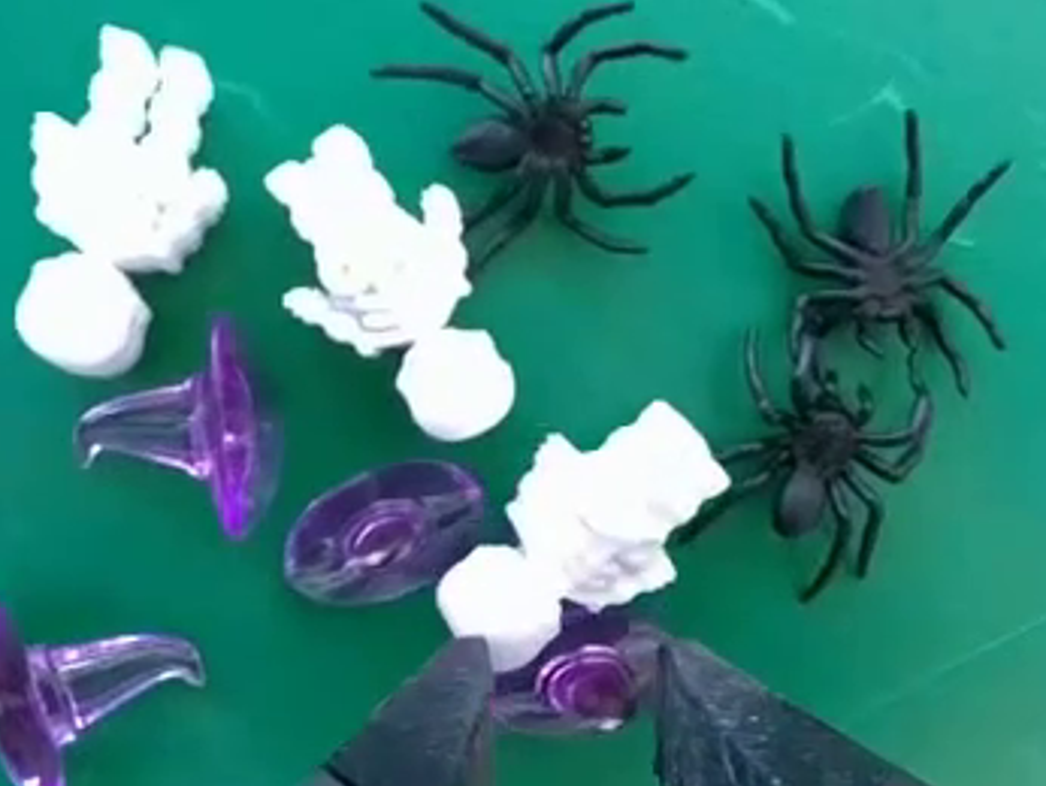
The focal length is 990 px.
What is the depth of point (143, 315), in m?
0.11
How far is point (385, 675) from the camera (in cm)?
11.9
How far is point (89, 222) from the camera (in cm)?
10.4
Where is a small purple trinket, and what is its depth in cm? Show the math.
Pixel: (194, 427)
Edges: (155, 390), (253, 521)
Size in pixels = sqrt((253 - 155)^2 + (521 - 390)^2) = 164 px
Real size ≈ 1.9 cm
Distance = focal length * real size / size in pixels = 990 * 1.9 / 164 = 11.5 cm
